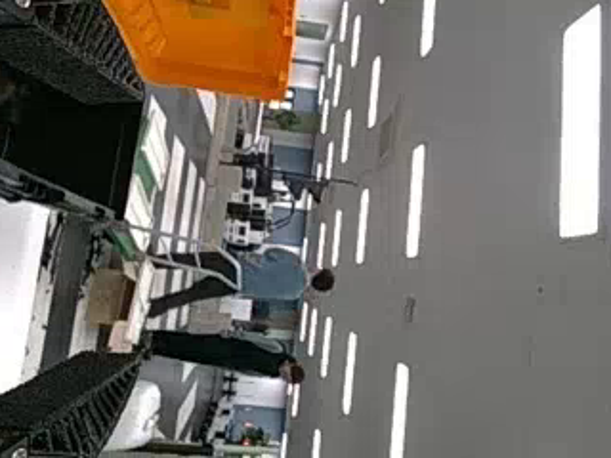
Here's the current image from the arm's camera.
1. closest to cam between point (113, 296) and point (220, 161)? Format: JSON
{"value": "point (113, 296)"}
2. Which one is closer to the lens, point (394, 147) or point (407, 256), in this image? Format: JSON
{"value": "point (407, 256)"}
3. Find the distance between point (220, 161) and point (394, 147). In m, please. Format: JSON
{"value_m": 2.95}
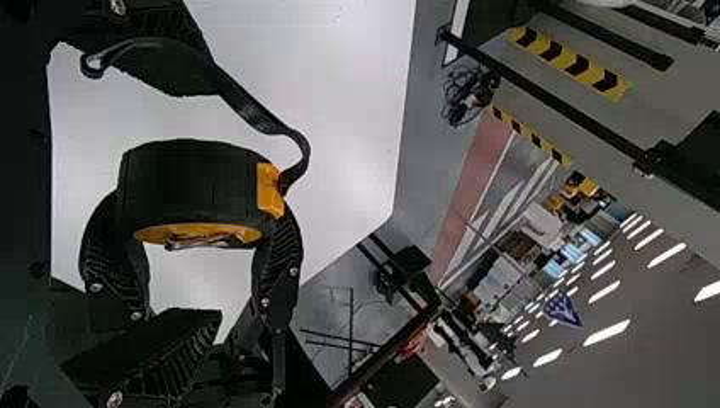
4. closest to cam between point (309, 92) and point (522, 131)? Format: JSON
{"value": "point (309, 92)"}
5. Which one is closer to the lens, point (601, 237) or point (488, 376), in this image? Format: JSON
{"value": "point (488, 376)"}
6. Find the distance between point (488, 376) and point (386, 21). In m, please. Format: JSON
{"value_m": 3.82}
